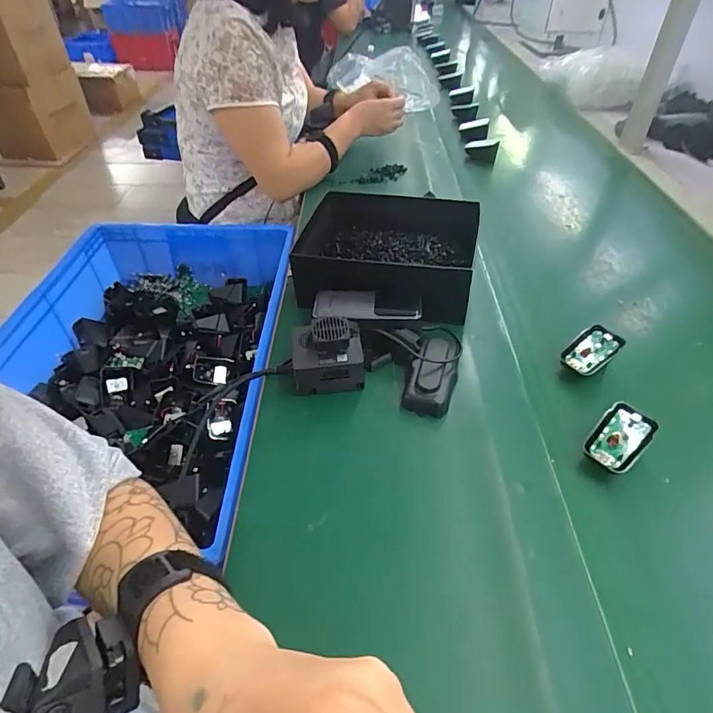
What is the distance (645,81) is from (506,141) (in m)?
0.613

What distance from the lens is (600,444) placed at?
1.473 feet

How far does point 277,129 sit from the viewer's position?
0.823 metres

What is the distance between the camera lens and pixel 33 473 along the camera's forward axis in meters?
0.244

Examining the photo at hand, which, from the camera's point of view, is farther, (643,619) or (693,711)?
(643,619)

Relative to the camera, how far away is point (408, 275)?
56.4cm

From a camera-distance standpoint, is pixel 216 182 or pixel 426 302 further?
pixel 216 182

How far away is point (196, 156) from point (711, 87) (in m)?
1.228

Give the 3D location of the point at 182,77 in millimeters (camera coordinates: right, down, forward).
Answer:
(-320, -513, 849)

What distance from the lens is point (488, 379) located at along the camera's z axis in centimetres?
55.1

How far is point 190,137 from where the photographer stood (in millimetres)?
934

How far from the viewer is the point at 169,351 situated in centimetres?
79.0

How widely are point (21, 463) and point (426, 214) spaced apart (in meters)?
0.603

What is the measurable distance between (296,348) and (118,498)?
0.259 meters

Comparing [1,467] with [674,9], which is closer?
[1,467]

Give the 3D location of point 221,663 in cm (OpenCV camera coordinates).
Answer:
(-5.5, 12.5, 18.9)

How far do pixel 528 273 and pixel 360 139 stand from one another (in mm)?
493

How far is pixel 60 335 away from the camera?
782 mm

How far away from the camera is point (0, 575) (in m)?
0.222

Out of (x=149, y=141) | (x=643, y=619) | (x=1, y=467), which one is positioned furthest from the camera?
(x=149, y=141)

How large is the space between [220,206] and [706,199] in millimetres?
1124

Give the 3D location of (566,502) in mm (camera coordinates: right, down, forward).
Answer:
(193, 134, 425)

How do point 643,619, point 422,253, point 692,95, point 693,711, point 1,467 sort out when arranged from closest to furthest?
point 1,467 < point 693,711 < point 643,619 < point 422,253 < point 692,95
